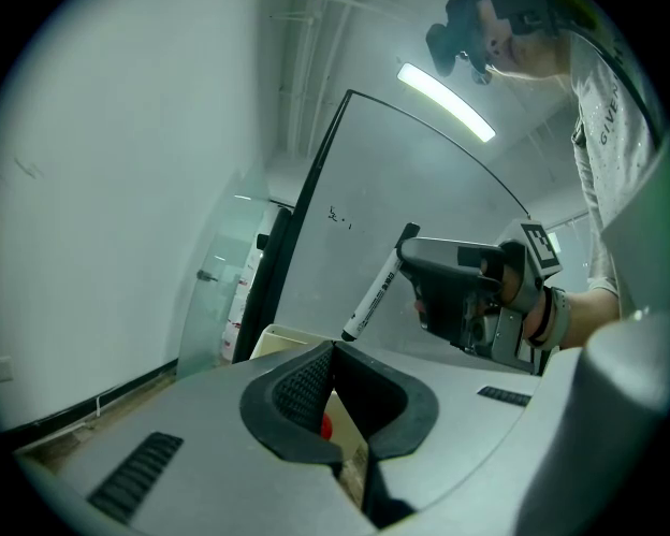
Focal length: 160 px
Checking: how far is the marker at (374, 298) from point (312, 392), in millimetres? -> ~104 millimetres.
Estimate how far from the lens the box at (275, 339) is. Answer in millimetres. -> ~164 millimetres.
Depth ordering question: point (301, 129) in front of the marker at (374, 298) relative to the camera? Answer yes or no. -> No.
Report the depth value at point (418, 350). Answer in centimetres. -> ~26.3 centimetres.
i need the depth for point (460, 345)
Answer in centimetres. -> ~15.4 centimetres.
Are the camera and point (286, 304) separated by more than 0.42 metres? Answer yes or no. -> No.
